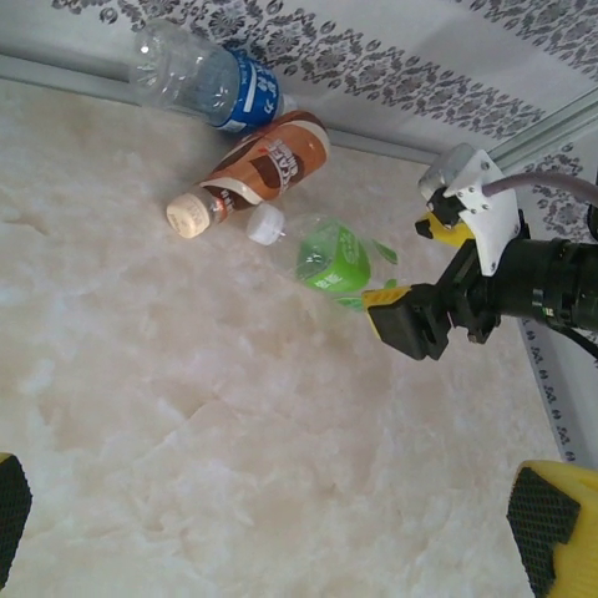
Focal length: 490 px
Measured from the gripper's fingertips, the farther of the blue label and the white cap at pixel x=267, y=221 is the blue label.
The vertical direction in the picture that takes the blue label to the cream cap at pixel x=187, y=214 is down.
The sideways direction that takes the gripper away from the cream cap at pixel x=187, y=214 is right.
